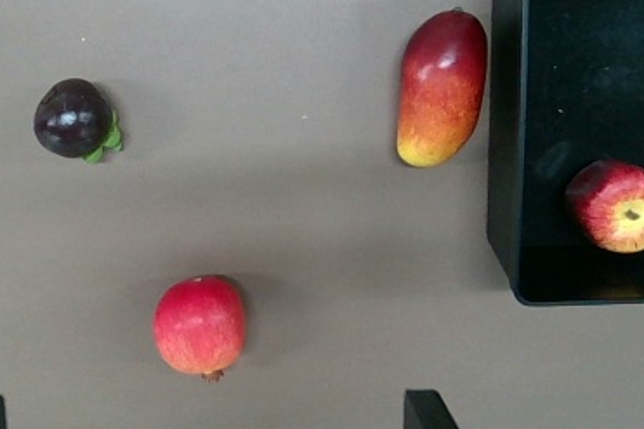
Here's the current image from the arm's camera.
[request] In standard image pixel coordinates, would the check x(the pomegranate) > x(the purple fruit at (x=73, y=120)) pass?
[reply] yes
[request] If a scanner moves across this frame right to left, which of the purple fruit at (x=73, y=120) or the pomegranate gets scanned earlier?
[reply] the pomegranate
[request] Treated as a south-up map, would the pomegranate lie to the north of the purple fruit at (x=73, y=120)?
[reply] yes
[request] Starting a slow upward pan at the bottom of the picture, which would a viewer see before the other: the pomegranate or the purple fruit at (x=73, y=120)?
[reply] the pomegranate
